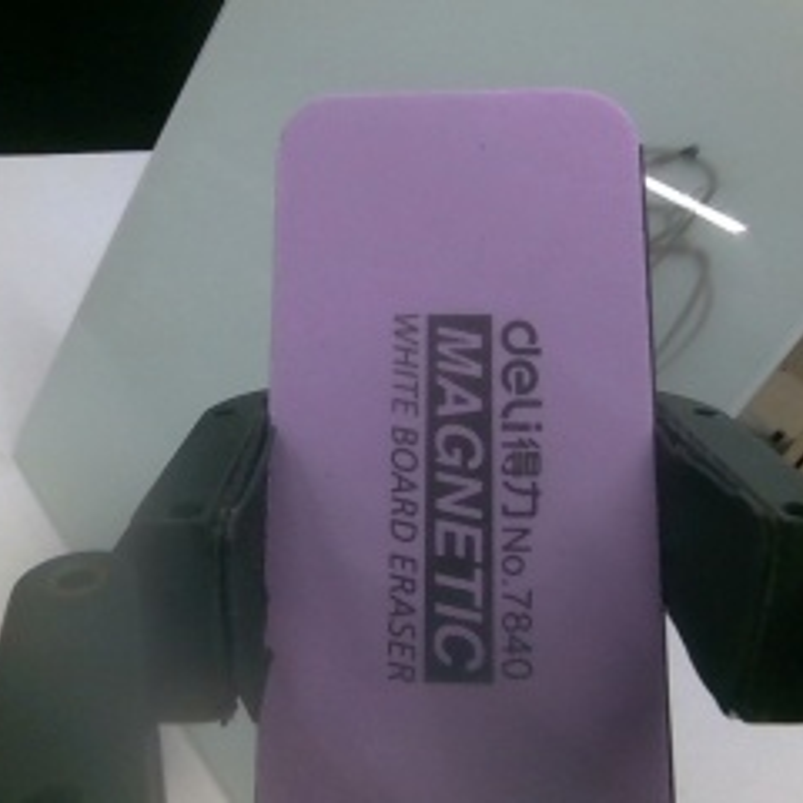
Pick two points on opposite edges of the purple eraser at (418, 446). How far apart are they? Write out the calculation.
Physical span ≈ 4.5 cm
Endpoints: (276, 446), (650, 446)
Span in the image = 650 - 276 = 374 px
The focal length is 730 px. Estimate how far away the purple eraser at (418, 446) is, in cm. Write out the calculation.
Distance from the camera = focal length × physical span / span in the image = 730 × 4.5 / 374 = 8.8 cm
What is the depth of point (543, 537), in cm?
8.6
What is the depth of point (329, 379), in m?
0.09
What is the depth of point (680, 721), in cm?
30.1
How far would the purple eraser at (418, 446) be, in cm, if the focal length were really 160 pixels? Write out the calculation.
Distance from the camera = focal length × physical span / span in the image = 160 × 4.5 / 374 = 1.9 cm
